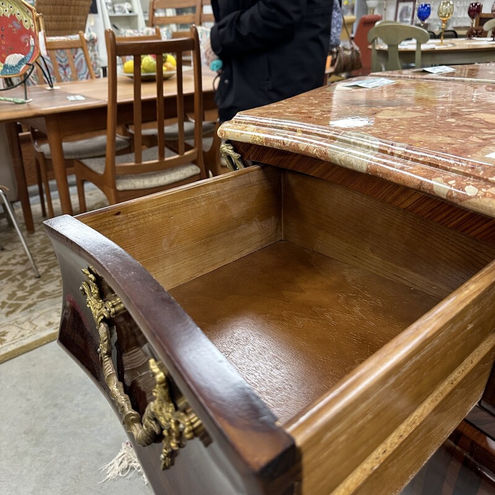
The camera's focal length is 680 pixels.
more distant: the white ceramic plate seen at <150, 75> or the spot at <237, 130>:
the white ceramic plate seen at <150, 75>
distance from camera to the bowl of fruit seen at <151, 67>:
336 cm
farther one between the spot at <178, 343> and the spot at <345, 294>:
the spot at <345, 294>
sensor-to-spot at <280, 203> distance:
190 cm
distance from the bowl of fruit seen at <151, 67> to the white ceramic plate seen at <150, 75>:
4 cm
